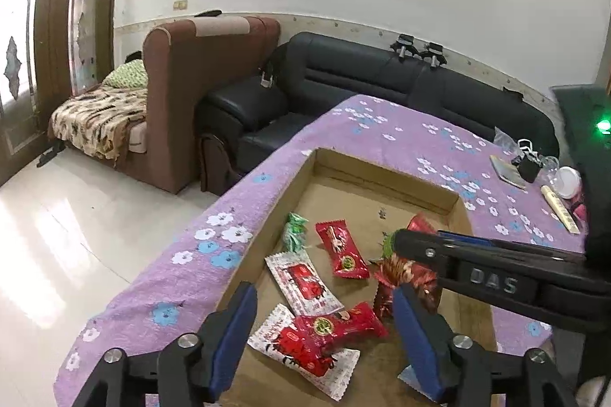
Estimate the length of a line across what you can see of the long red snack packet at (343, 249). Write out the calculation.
True size ≈ 2.5 cm
Edges: (330, 255), (355, 245)
Apparent size = sqrt((355 - 330)^2 + (255 - 245)^2) = 27 px
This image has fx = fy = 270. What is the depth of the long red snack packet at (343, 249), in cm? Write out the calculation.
Depth = focal length * true size / apparent size = 270 * 2.5 / 27 = 25.0 cm
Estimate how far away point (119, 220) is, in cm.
115.9
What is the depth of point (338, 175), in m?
0.354
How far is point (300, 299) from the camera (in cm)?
20.2
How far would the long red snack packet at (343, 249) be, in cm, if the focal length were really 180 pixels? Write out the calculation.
Depth = focal length * true size / apparent size = 180 * 2.5 / 27 = 16.7 cm
